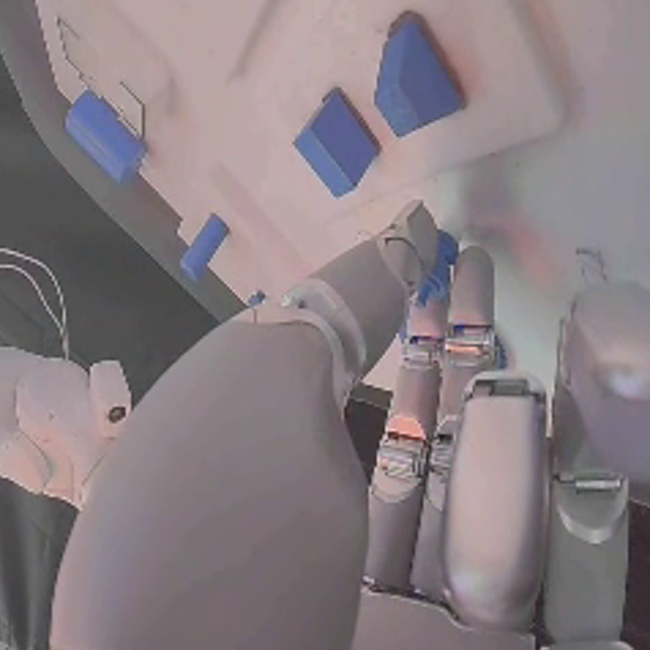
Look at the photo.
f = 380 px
**Question:** Of the spot at pixel x=219, y=252 and the spot at pixel x=520, y=241, which lies nearer to the camera?
[A] the spot at pixel x=219, y=252
[B] the spot at pixel x=520, y=241
**Answer:** B

**Question:** farther from camera: the spot at pixel x=544, y=260 than the spot at pixel x=331, y=217?
[A] No
[B] Yes
**Answer:** A

**Question:** Given 10 inches, is the spot at pixel x=80, y=39 nearer the camera than that?
[A] No
[B] Yes
**Answer:** B

**Question:** Depth estimate for the spot at pixel x=604, y=126, please.
[A] 1.0 inches
[B] 2.7 inches
[C] 1.6 inches
[D] 0.6 inches
**Answer:** B

**Question:** Find the distance between the spot at pixel x=80, y=282 and the camera.
[A] 41.6 inches
[B] 82.7 inches
**Answer:** A

